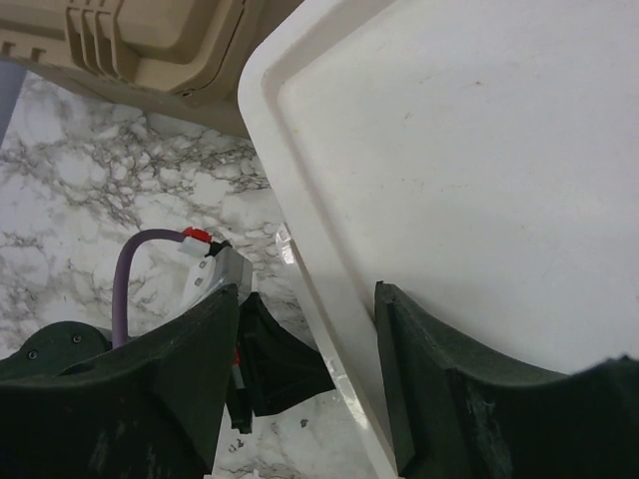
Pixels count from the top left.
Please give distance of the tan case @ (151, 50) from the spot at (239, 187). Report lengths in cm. Around 21.0 centimeters.
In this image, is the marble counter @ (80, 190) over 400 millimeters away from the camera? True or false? true
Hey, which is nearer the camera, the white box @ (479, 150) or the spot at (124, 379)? It's the spot at (124, 379).
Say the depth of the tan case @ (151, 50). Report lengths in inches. It's about 11.1 inches away.
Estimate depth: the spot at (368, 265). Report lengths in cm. Approximately 15.0 centimeters.
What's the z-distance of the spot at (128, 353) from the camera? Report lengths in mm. 84 millimeters, roughly.
